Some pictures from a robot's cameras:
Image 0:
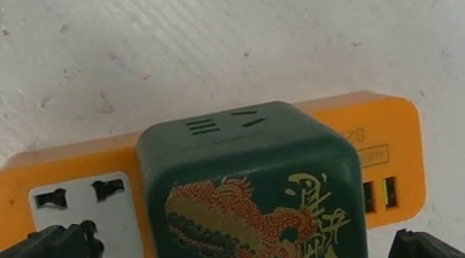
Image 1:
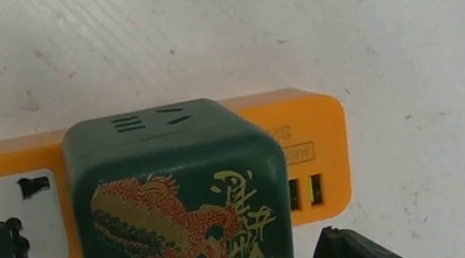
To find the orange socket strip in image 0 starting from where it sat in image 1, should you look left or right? right
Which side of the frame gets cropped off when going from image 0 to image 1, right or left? left
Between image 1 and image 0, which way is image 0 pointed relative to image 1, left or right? left
